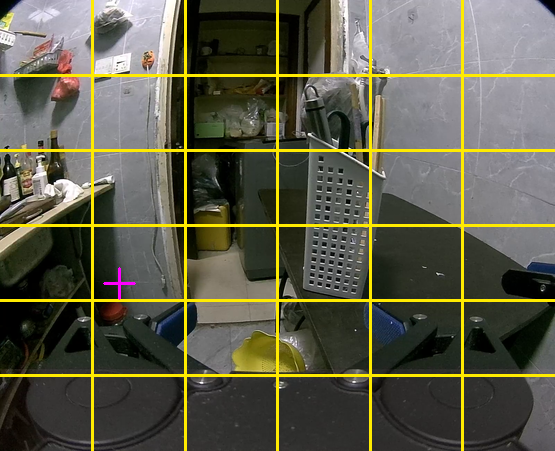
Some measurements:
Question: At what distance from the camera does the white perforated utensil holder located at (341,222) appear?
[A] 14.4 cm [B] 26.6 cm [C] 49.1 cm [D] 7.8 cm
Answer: [B]

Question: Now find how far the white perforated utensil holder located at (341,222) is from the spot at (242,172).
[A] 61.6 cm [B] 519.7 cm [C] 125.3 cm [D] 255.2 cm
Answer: [C]

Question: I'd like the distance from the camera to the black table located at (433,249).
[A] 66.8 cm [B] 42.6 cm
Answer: [B]

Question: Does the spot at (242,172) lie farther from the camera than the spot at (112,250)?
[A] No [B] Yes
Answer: [B]

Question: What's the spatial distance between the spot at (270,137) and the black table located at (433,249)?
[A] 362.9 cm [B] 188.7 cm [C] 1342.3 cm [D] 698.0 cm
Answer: [B]

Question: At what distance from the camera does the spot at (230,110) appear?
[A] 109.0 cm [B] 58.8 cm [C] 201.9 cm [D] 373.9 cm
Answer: [C]

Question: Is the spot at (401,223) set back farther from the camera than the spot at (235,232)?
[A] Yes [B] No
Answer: [B]

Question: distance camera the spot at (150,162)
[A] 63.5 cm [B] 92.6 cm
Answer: [B]

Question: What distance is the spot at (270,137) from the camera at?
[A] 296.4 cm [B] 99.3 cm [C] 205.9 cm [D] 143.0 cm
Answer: [C]

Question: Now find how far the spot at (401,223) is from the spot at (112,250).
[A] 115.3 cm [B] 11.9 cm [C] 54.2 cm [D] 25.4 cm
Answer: [A]

